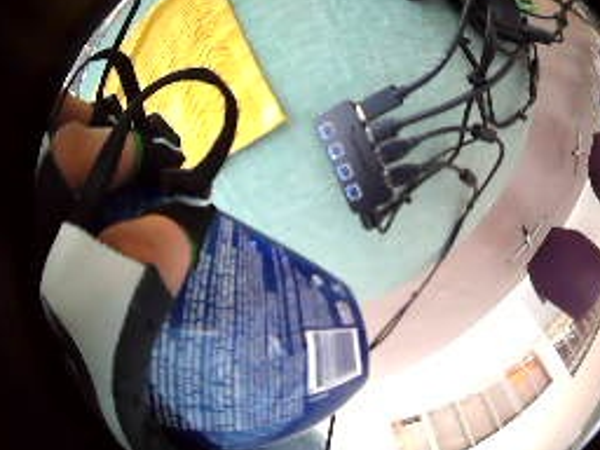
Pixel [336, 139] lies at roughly 13 centimeters from the camera.
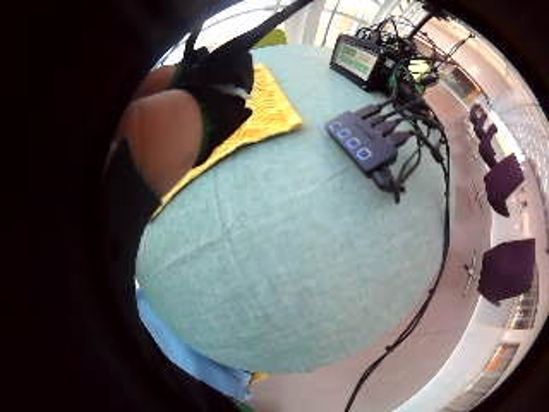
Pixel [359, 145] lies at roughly 11 centimeters from the camera.
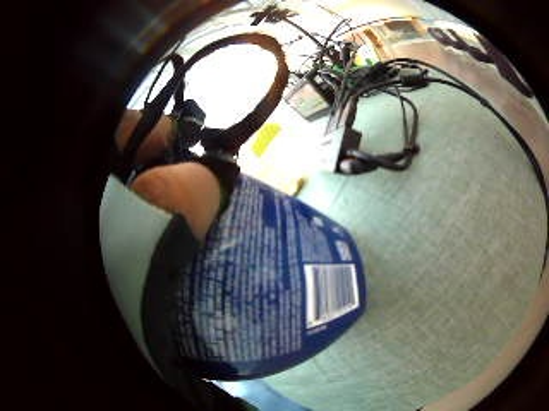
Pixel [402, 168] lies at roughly 8 centimeters from the camera.
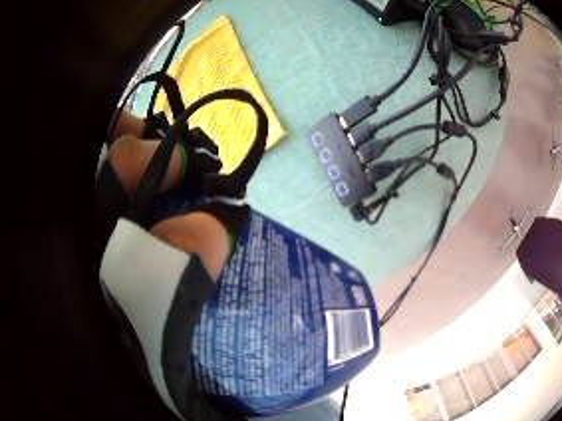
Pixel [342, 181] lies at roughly 13 centimeters from the camera.
